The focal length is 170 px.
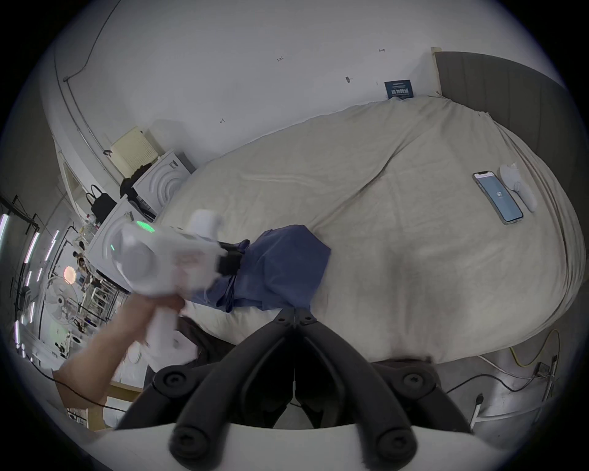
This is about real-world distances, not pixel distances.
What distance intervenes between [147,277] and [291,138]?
2.818 ft

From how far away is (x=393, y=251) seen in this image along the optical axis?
0.827ft

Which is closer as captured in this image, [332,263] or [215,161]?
[332,263]

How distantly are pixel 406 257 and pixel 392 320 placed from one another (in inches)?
3.96

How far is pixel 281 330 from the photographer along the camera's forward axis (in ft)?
0.267

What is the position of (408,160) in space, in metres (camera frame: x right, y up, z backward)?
(0.285, 0.190, -0.350)

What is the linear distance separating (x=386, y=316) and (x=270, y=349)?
0.204 metres

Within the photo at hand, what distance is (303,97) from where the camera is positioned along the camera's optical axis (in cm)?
93.0

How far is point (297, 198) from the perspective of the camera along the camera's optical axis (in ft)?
1.435

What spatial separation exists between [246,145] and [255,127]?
0.215 metres

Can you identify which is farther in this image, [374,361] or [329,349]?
[374,361]

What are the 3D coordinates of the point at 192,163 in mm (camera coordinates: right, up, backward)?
(-1102, 785, -1573)

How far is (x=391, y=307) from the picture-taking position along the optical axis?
0.207 meters

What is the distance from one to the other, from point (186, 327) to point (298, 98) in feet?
4.404

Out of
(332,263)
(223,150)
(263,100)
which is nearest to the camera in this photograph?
(332,263)

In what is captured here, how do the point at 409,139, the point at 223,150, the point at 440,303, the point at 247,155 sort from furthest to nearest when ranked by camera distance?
the point at 223,150 → the point at 247,155 → the point at 409,139 → the point at 440,303

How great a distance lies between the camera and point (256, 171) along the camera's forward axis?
66.3cm

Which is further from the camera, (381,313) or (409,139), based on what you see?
(409,139)

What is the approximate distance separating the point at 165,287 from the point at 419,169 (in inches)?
19.46

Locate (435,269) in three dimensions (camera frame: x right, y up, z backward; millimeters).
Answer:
(211, -51, -202)

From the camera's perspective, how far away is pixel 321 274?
0.273 m

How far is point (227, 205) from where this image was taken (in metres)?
0.585

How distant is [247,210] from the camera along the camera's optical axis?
1.660 feet
